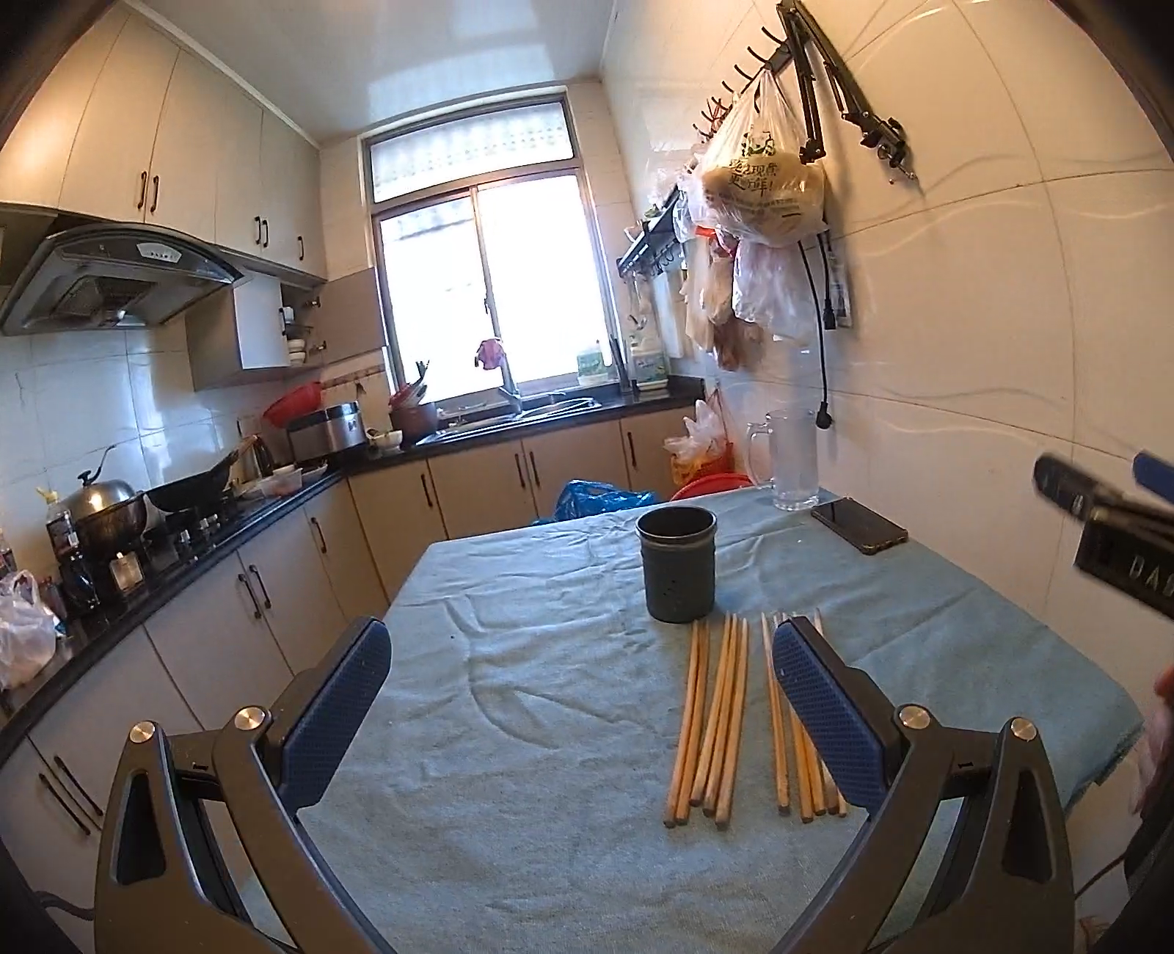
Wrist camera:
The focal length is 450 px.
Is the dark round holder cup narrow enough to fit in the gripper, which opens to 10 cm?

yep

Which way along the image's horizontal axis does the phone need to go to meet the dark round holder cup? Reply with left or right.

left

